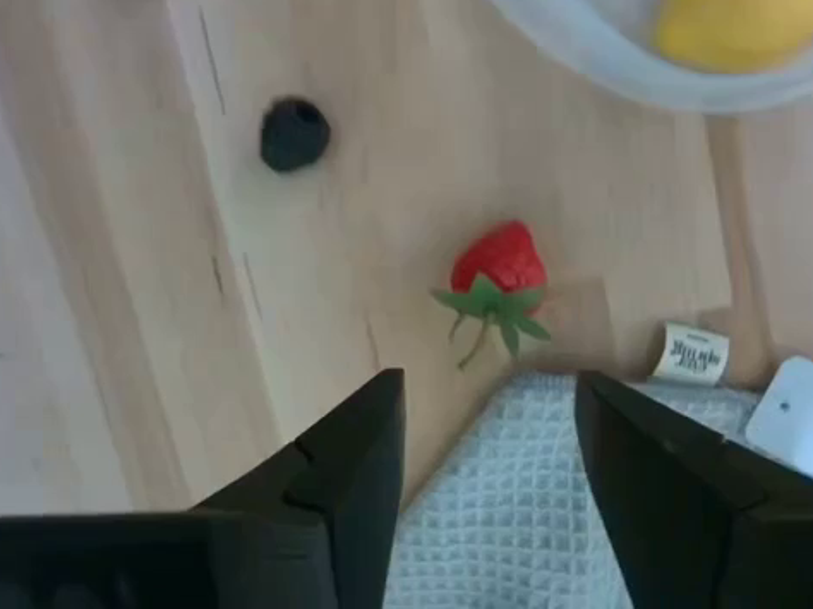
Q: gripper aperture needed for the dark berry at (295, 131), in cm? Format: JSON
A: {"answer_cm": 2.4}
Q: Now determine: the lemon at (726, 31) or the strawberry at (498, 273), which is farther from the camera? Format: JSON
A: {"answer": "strawberry"}
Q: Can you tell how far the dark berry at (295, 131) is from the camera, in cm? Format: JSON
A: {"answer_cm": 19.1}
